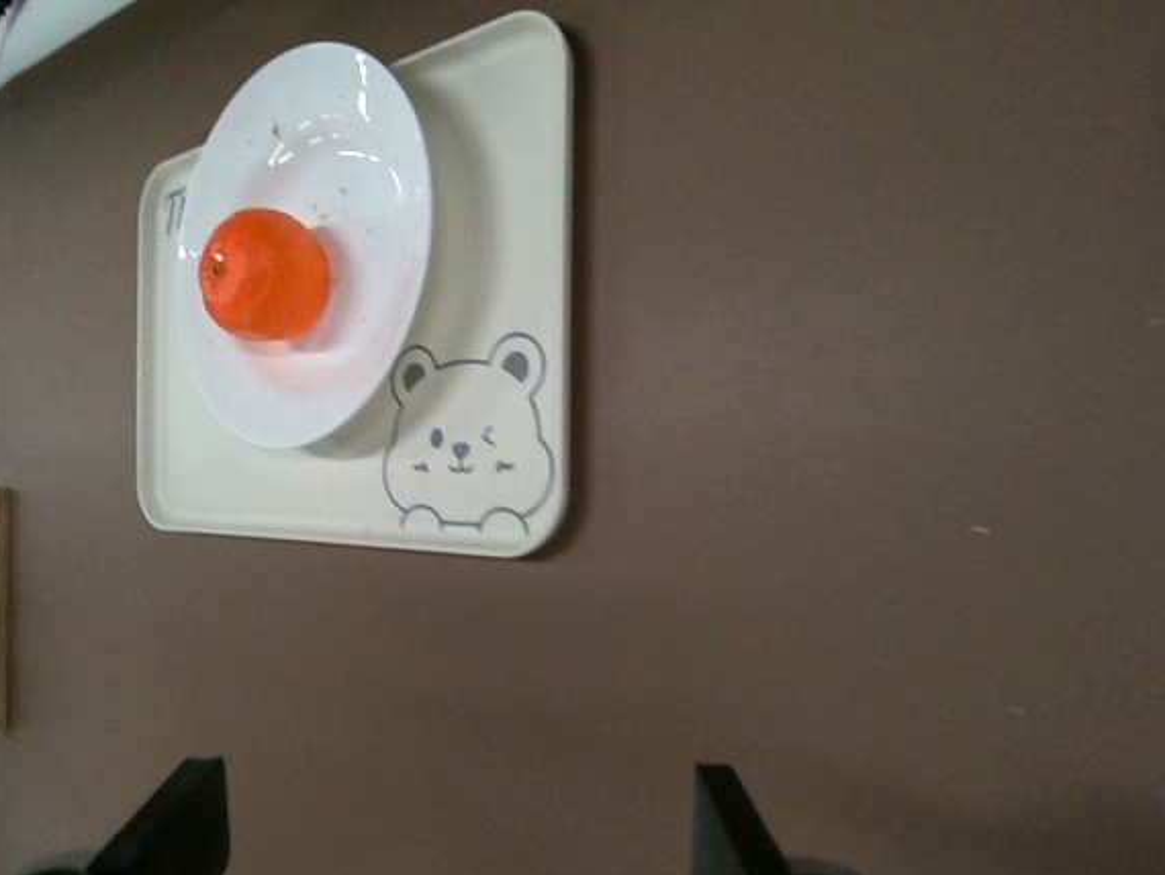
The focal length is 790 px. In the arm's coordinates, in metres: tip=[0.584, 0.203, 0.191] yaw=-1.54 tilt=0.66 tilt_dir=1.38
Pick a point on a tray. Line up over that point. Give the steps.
Tray: at (452, 461)
Going straight down, the gripper lands at: (778, 644)
Offset right in the image ≈ -0.170 m
Offset up in the image ≈ 0.082 m
Image right, in the arm's axes = (cos(yaw), sin(yaw)) = (cos(-1.54), sin(-1.54)) = (0.031, -1.000)
Image up, in the arm's axes = (-sin(yaw), cos(yaw)) = (1.000, 0.031)
Move = offset right × image right + offset up × image up = -0.170 × (0.031, -1.000) + 0.082 × (1.000, 0.031) = (0.077, 0.173) m
Target = tip + move = (0.584, 0.203) + (0.077, 0.173) = (0.661, 0.376) m
Length of the move = √(0.077² + 0.173²) = 0.189 m
Lined up already (within 0.02 m)? 0.189 ≥ 0.02, so no
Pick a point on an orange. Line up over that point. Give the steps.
Orange: at (264, 274)
Going straight down, the gripper lands at: (778, 644)
Offset right in the image ≈ -0.252 m
Offset up in the image ≈ 0.184 m
Image right, in the arm's axes = (cos(yaw), sin(yaw)) = (cos(-1.54), sin(-1.54)) = (0.031, -1.000)
Image up, in the arm's axes = (-sin(yaw), cos(yaw)) = (1.000, 0.031)
Move = offset right × image right + offset up × image up = -0.252 × (0.031, -1.000) + 0.184 × (1.000, 0.031) = (0.176, 0.258) m
Target = tip + move = (0.584, 0.203) + (0.176, 0.258) = (0.760, 0.461) m
Length of the move = √(0.176² + 0.258²) = 0.312 m
Lined up already (within 0.02 m)? 0.312 ≥ 0.02, so no
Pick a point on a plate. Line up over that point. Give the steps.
Plate: at (315, 142)
Going straight down, the gripper lands at: (778, 644)
Offset right in the image ≈ -0.271 m
Offset up in the image ≈ 0.279 m
Image right, in the arm's axes = (cos(yaw), sin(yaw)) = (cos(-1.54), sin(-1.54)) = (0.031, -1.000)
Image up, in the arm's axes = (-sin(yaw), cos(yaw)) = (1.000, 0.031)
Move = offset right × image right + offset up × image up = -0.271 × (0.031, -1.000) + 0.279 × (1.000, 0.031) = (0.271, 0.280) m
Target = tip + move = (0.584, 0.203) + (0.271, 0.280) = (0.855, 0.483) m
Length of the move = √(0.271² + 0.280²) = 0.390 m
Lined up already (within 0.02 m)? 0.390 ≥ 0.02, so no
